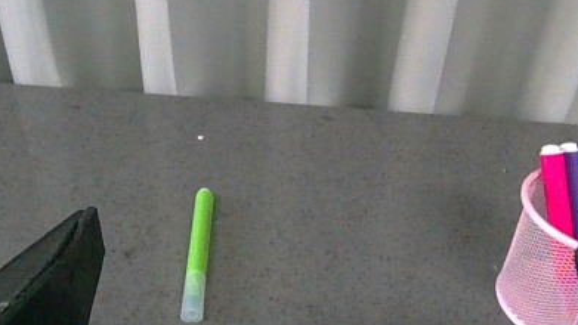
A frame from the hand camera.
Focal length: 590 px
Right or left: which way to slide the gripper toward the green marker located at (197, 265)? left
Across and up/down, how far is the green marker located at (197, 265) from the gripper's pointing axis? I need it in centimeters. left: 7.2 cm, down: 25.7 cm
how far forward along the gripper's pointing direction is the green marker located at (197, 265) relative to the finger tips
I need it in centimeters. roughly 25.3 cm
